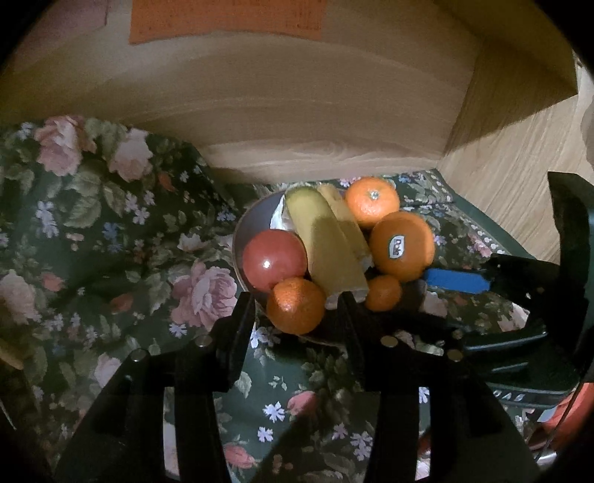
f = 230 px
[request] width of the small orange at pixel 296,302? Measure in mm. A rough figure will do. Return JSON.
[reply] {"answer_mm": 36}
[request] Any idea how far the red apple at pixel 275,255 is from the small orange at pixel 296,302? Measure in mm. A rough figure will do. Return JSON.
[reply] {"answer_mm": 37}
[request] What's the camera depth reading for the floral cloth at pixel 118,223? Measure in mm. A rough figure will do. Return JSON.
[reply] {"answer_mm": 138}
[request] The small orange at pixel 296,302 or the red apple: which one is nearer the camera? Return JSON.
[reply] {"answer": "small orange"}
